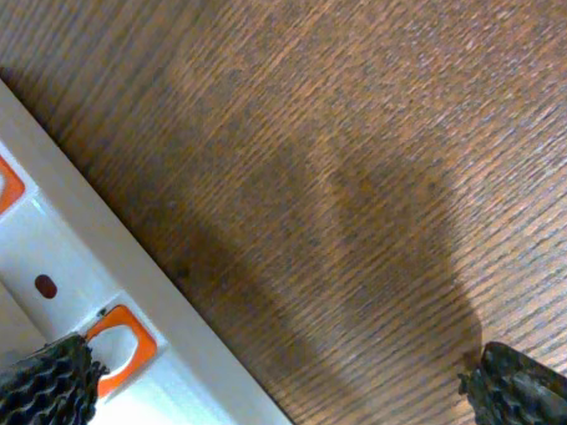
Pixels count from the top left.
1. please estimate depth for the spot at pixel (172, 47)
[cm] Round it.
11 cm.
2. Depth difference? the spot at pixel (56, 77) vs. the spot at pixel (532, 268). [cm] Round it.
3 cm.
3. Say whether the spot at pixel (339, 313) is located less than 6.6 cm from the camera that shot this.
No.
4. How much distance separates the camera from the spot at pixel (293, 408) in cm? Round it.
12 cm.
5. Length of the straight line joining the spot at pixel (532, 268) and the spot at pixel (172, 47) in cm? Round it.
11 cm.
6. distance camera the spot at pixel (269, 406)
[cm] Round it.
11 cm.
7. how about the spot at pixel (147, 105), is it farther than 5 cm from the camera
Yes.
